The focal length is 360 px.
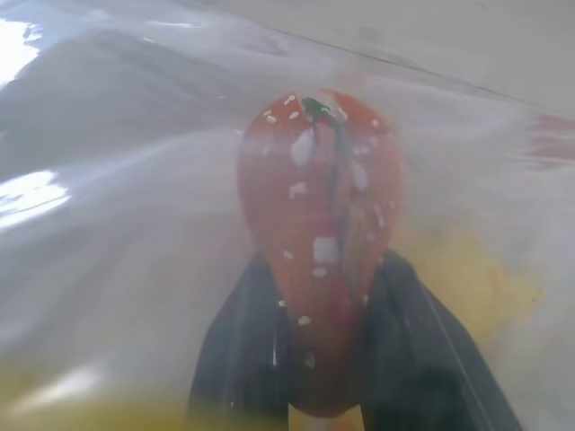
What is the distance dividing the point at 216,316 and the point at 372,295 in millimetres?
29

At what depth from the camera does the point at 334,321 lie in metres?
0.065

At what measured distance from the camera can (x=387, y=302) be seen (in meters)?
0.065

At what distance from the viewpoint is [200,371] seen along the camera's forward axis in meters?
0.061

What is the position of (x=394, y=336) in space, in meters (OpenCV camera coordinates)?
(0.020, 0.021, 0.062)

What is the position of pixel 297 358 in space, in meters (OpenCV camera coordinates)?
(0.003, 0.026, 0.064)

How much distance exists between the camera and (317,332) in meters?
0.064

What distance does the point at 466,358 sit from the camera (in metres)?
0.060

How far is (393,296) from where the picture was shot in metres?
0.065

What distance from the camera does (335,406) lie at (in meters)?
0.064

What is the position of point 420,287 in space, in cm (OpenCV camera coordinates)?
(2.6, 1.4, 6.7)

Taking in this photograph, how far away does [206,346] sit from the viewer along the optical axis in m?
0.061

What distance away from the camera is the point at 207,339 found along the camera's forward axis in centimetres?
6.2
